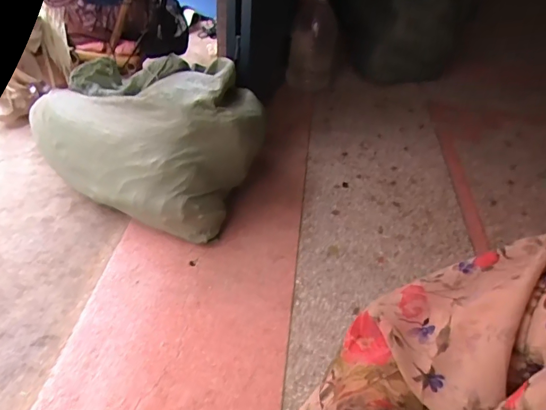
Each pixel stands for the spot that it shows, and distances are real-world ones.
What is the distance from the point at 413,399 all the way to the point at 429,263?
102.2cm

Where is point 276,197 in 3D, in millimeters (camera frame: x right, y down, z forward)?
(13, -25, 1416)

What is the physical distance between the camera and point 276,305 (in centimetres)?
105.0

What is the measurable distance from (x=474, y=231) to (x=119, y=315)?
111.9 centimetres

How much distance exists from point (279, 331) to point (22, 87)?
1280 millimetres

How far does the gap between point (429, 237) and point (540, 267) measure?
1.129m

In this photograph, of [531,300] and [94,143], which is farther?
[94,143]

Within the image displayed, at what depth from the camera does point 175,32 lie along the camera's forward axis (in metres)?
1.503

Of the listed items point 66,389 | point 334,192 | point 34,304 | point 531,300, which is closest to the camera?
point 531,300

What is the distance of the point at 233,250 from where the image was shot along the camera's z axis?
1192mm

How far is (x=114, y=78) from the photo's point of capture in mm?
1311

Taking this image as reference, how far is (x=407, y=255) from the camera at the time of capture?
1.241 m

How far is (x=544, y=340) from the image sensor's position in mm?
225

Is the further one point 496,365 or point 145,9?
point 145,9

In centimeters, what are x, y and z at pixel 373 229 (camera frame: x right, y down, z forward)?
(32.5, 8.0, 132.1)

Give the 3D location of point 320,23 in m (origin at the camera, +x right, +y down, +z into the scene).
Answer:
(0.208, -0.791, 1.782)

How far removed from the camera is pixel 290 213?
4.633 feet

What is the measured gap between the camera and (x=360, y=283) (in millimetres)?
1143

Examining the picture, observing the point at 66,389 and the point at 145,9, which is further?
the point at 145,9

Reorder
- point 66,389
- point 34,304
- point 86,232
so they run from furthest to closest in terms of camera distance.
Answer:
point 86,232
point 34,304
point 66,389

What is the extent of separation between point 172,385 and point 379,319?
2.406ft

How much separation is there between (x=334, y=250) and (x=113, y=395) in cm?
68.3

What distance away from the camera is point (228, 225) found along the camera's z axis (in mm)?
1237
